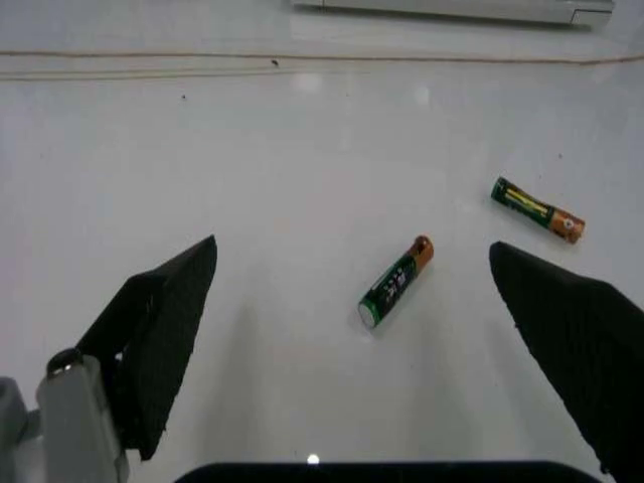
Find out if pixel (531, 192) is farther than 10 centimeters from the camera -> yes
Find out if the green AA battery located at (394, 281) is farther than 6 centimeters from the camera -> yes
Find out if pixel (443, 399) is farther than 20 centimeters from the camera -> no
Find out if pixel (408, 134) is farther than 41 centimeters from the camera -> no
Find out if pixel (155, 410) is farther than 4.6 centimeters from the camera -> yes
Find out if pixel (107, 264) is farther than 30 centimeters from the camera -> no
